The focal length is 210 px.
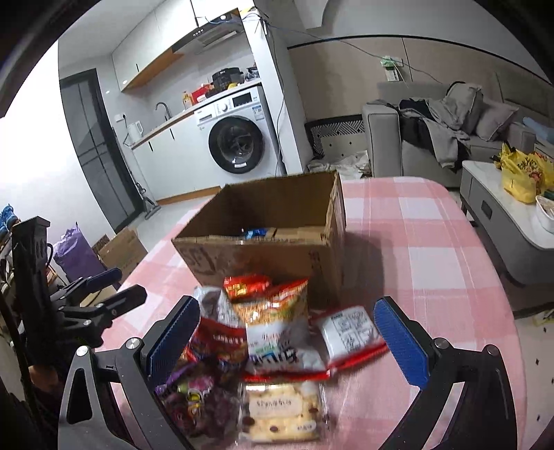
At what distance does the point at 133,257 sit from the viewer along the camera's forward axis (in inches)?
55.25

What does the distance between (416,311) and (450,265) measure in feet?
0.350

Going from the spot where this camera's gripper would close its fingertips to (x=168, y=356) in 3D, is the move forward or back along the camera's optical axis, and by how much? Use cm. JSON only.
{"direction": "back", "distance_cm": 6.1}

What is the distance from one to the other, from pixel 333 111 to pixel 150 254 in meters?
2.620

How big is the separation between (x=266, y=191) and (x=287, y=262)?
201mm

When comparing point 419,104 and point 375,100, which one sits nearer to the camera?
point 419,104

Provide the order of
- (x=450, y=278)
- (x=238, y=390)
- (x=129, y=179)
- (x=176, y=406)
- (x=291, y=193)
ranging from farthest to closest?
(x=129, y=179) → (x=291, y=193) → (x=450, y=278) → (x=238, y=390) → (x=176, y=406)

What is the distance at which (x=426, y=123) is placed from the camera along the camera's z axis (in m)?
1.073

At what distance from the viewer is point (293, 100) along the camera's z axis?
6.329ft

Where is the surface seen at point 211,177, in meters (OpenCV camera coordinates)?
(-0.937, -0.786, 2.455)

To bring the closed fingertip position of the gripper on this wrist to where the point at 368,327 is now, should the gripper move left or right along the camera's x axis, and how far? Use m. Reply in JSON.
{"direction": "right", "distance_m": 0.088}

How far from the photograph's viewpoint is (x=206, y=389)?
0.161 m

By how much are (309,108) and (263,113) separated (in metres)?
0.956

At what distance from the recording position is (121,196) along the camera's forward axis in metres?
2.405

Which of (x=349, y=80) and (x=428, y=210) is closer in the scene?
(x=428, y=210)

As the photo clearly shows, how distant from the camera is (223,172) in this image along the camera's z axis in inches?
93.15

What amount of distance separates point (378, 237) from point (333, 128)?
2.478 metres

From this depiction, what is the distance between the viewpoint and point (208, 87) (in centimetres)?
206.3

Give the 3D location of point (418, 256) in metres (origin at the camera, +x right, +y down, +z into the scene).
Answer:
(0.209, 0.026, 0.293)

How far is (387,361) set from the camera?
0.618 ft

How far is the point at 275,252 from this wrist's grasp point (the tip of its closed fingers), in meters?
0.094

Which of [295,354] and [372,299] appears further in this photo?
[372,299]

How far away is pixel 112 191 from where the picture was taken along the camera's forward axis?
224.0 centimetres

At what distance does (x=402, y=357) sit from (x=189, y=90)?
11.593 feet

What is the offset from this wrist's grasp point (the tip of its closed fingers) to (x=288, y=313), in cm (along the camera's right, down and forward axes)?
(0.1, 3.6, 7.3)

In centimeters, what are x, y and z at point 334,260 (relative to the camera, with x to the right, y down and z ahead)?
(4.9, 2.1, 21.5)

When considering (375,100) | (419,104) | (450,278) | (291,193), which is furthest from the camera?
(375,100)
